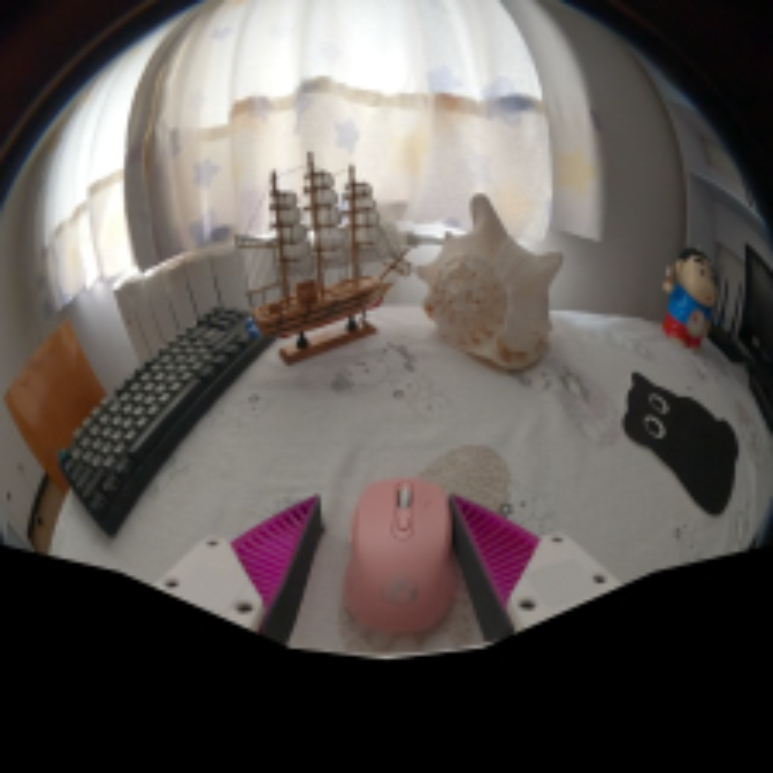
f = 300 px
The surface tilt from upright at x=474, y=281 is 27°.
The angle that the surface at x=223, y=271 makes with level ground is 88°.
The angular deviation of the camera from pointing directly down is 52°.
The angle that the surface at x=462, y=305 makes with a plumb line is 5°.
